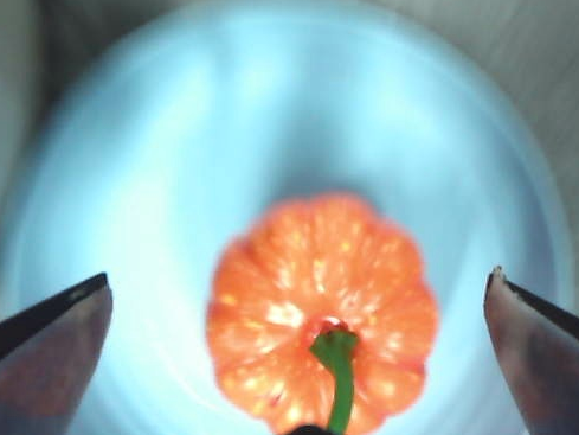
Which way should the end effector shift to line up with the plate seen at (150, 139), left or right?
left
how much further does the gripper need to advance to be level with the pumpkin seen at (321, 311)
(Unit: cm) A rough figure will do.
2
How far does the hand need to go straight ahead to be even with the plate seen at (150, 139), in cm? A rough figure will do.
9
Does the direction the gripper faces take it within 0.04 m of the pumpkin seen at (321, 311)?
Yes
